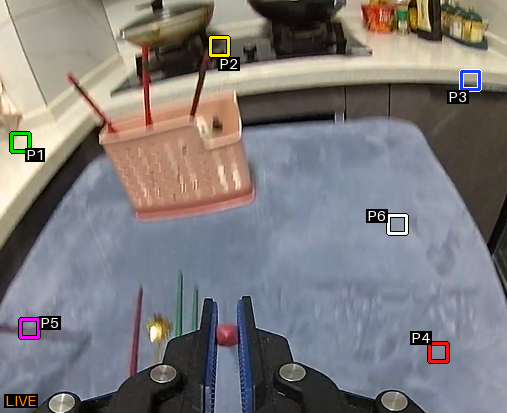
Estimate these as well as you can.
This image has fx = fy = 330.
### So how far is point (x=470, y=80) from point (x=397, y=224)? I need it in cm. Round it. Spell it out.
sixty-one centimetres

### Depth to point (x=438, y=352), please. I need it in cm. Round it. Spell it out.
twenty-six centimetres

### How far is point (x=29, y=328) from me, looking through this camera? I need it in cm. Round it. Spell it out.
thirty-five centimetres

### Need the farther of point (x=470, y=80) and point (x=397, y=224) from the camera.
point (x=470, y=80)

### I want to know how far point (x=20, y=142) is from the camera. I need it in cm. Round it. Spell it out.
seventy-eight centimetres

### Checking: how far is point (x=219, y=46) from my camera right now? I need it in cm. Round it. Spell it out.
one hundred nine centimetres

